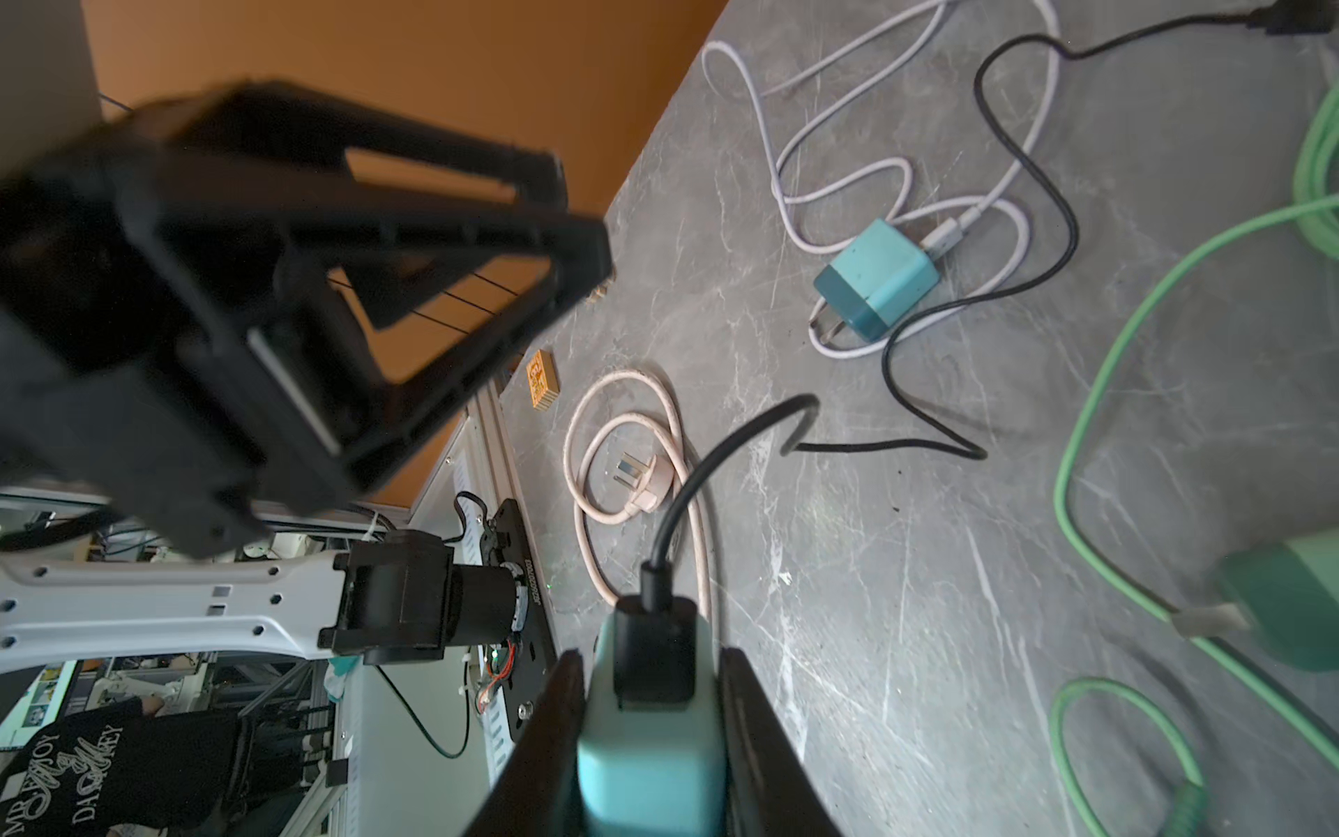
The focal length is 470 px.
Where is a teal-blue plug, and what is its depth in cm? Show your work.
Pixel: (881, 274)
Endpoints: (846, 248), (909, 311)
Span in pixels = sqrt((909 - 846)^2 + (311 - 248)^2) = 89 px
True span ≈ 4.4 cm
Depth = focal length * true span / span in pixels = 470 * 4.4 / 89 = 23.2 cm
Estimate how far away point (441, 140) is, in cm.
13.1
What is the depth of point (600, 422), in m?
0.419
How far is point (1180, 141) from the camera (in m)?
0.182
